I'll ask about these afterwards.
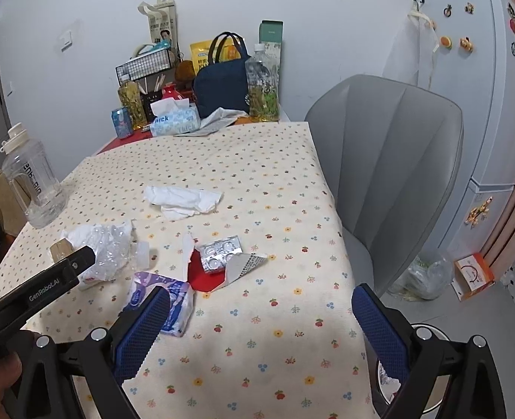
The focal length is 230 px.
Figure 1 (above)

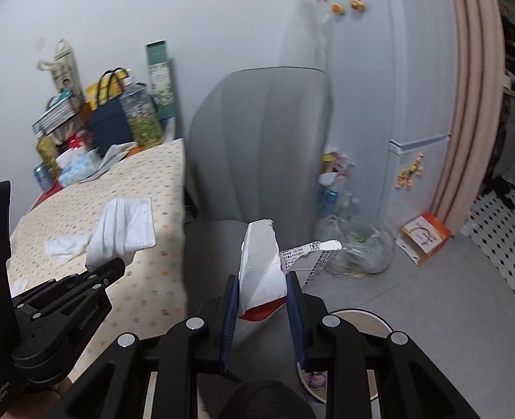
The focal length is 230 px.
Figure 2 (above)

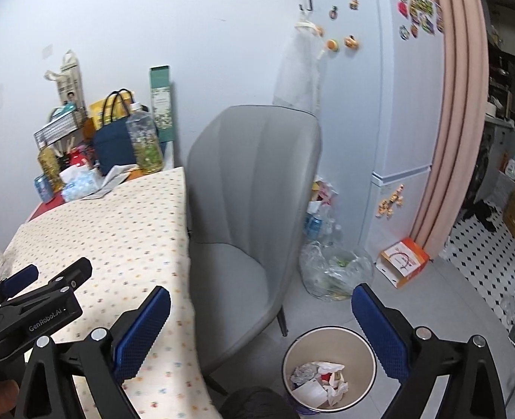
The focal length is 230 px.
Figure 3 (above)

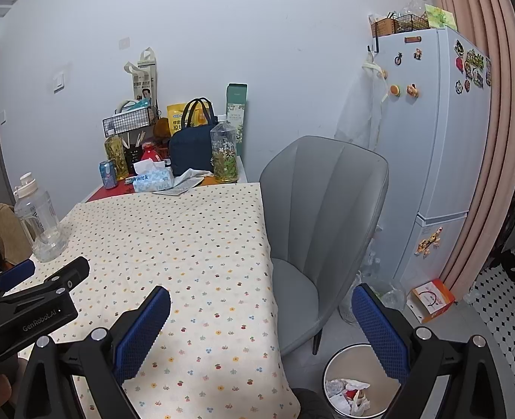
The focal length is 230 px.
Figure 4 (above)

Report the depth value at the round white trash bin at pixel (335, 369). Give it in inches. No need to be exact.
roughly 23 inches

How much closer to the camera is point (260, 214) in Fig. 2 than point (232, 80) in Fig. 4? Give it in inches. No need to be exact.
12 inches

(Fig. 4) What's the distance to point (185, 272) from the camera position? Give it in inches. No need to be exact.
roughly 16 inches

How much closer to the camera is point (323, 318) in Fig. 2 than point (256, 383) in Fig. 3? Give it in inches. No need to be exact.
26 inches

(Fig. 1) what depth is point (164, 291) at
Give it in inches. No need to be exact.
roughly 4 inches

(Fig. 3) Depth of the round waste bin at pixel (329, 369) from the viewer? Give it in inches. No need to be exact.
roughly 23 inches

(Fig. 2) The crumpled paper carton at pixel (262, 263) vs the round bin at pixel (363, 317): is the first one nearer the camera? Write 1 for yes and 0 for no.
1

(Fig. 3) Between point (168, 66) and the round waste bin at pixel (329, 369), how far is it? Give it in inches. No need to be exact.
roughly 52 inches

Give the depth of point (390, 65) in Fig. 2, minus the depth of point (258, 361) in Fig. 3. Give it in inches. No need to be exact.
-10 inches

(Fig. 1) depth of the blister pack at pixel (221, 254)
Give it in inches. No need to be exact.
roughly 9 inches

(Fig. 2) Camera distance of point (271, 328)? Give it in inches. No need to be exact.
roughly 34 inches

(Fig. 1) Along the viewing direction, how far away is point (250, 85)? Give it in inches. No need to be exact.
roughly 22 inches

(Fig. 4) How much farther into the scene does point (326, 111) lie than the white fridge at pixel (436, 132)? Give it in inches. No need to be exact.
roughly 17 inches

